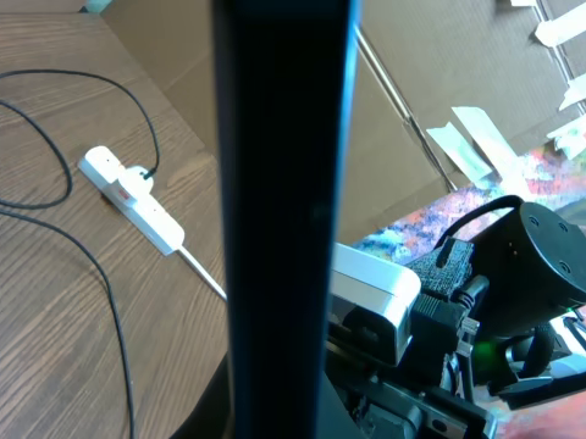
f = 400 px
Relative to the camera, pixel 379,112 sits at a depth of 907 millimeters.
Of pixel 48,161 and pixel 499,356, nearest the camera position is pixel 499,356.
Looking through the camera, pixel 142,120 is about 793 millimeters away.
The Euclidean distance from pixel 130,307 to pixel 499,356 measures 459 millimeters.
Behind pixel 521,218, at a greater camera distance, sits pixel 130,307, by 343 millimeters.
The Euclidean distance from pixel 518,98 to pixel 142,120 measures 799 millimeters.
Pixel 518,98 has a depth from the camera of 873 millimeters.
